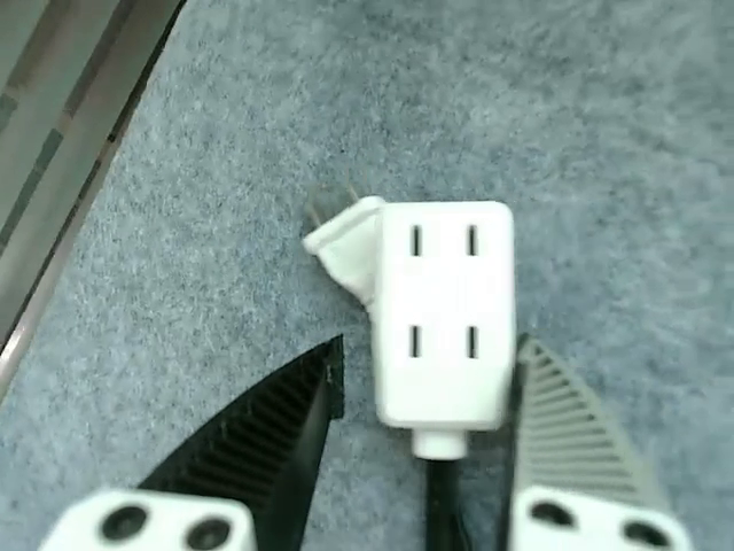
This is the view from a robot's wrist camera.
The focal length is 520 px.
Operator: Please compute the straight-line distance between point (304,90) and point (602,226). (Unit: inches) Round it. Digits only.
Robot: 4
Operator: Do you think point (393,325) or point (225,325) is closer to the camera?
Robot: point (393,325)
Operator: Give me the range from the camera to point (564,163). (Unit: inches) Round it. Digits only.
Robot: 5
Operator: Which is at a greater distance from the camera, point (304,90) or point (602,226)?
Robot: point (304,90)
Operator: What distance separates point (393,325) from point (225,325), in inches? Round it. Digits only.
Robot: 3
